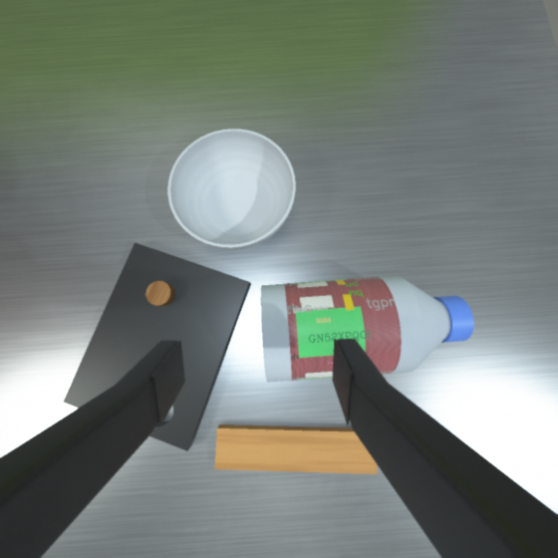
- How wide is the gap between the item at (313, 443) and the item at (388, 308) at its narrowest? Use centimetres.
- 4.1 cm
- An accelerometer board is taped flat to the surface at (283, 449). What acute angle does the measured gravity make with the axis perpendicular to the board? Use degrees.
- 0 deg
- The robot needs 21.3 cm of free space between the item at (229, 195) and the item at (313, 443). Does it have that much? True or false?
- false
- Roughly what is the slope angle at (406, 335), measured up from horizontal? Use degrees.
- 12 deg
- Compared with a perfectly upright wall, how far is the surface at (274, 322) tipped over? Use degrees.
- 80 deg
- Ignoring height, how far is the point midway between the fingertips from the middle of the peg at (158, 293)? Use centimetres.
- 8.8 cm
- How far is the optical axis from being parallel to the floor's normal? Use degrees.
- 10 deg
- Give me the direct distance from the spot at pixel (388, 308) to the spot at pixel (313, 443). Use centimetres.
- 11.2 cm
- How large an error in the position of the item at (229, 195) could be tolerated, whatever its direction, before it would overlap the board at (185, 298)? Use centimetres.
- 1.8 cm
